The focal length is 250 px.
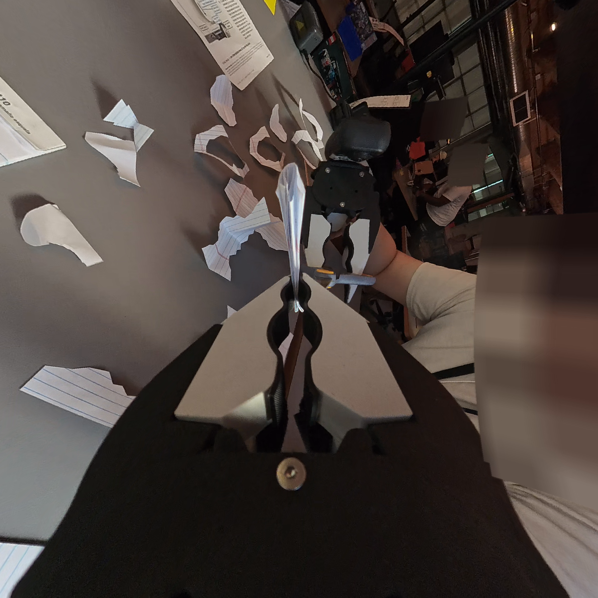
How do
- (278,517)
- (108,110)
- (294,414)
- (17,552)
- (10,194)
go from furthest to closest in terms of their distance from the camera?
(294,414)
(108,110)
(10,194)
(17,552)
(278,517)

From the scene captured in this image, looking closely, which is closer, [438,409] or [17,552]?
[438,409]

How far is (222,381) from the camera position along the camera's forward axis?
74mm

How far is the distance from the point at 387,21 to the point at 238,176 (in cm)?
664.1

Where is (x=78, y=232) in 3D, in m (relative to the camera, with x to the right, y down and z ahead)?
(-0.175, -0.053, 0.200)

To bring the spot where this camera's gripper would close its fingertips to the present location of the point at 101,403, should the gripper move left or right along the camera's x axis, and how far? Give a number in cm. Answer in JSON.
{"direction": "left", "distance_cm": 14.3}

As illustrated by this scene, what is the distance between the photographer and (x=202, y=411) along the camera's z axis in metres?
0.07

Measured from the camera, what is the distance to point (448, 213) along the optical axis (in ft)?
10.42

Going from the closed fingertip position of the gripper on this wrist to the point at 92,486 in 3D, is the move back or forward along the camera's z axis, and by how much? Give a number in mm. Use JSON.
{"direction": "back", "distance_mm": 101}

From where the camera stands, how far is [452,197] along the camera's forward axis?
301.1cm

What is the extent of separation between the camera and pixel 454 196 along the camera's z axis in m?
3.00

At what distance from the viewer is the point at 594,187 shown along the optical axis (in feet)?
11.84

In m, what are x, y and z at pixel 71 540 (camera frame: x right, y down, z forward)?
(-0.041, 0.043, 0.045)

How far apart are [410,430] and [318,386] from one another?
2.5cm

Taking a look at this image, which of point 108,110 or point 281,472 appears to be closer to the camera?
point 281,472

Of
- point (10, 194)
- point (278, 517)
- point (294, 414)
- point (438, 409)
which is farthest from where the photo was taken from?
point (294, 414)

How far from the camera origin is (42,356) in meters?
0.17

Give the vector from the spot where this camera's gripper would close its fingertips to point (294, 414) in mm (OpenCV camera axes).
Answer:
(-5, 169, 183)

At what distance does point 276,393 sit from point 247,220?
267 millimetres

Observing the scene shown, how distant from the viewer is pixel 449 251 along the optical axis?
4.98 m

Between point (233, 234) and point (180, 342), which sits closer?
point (180, 342)

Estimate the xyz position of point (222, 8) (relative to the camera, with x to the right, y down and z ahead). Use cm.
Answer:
(-12.9, -49.3, 42.6)

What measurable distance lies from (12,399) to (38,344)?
0.114 feet

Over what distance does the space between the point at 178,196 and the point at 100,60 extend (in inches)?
5.46

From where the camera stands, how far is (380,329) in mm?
93

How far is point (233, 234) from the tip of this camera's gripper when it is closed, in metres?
0.20

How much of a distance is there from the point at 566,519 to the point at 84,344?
0.46 meters
